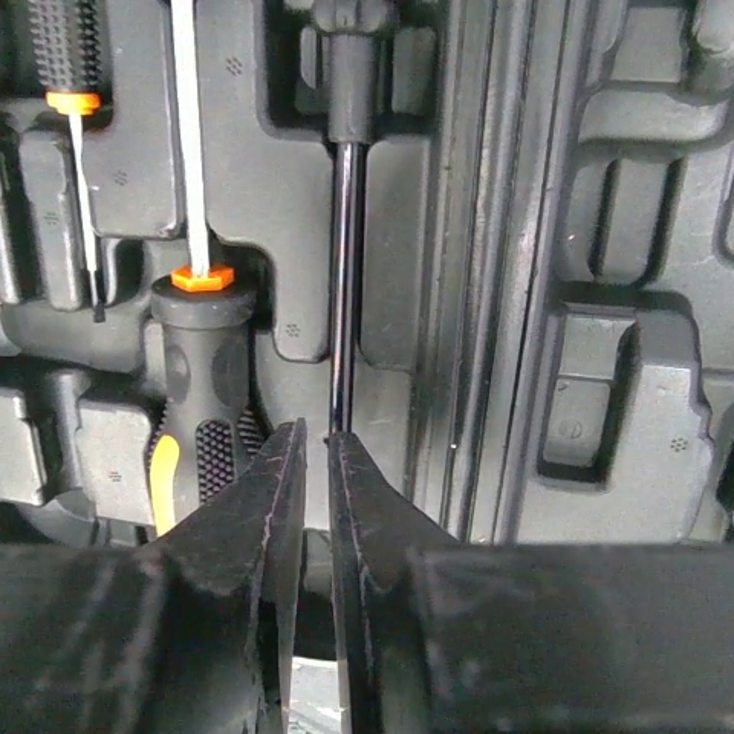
Prompt: Which way should a virtual pan shift the view, left or right, so that the smaller screwdriver near <74, 42> drifts toward the edge? Format: JSON
Response: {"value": "right"}

Prompt: In a horizontally flipped, selfie-style version of this photo, is the smaller screwdriver near <74, 42> on the left or right? Format: JSON
Response: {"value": "right"}

Prompt: Once the picture is rotated 180 degrees, which would have the larger top-origin y pixel value, the tool kit near <542, 237> or the smaller screwdriver near <74, 42>? Format: JSON
Response: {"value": "the smaller screwdriver"}

Prompt: To centre the tool kit near <542, 237> in view, should the wrist camera pan left or right? Format: JSON
Response: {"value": "right"}

